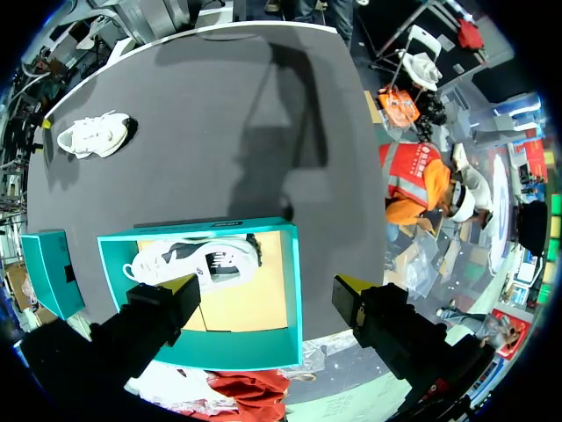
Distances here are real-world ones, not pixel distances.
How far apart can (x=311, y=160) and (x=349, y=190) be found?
11.8cm

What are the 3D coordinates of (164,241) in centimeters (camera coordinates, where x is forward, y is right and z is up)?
(32.5, -21.7, -6.4)

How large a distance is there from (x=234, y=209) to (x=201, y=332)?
13.21 inches

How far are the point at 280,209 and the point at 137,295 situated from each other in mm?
353

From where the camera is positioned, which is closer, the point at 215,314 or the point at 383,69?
the point at 215,314

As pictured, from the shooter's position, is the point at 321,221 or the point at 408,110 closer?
the point at 321,221

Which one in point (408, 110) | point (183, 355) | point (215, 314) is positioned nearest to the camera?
point (183, 355)

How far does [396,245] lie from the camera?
127.7 centimetres

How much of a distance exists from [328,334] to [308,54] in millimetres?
817

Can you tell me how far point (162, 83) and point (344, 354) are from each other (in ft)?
6.36

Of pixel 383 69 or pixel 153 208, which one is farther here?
pixel 383 69

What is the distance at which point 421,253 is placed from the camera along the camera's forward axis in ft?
4.27

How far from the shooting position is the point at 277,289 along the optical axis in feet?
1.32

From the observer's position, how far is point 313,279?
0.42m

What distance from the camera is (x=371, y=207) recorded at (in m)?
0.43

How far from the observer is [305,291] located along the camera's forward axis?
41.7 cm

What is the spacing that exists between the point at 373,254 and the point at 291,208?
259mm

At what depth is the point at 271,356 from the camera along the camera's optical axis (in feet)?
1.00

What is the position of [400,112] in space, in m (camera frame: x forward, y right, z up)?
(1.191, 1.131, 0.850)

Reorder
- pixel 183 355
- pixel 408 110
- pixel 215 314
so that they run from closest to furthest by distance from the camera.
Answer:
pixel 183 355 → pixel 215 314 → pixel 408 110

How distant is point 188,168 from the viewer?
15.03 inches

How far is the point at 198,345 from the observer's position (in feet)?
1.08

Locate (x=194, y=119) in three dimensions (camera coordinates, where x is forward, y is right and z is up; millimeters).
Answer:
(378, -186, 214)
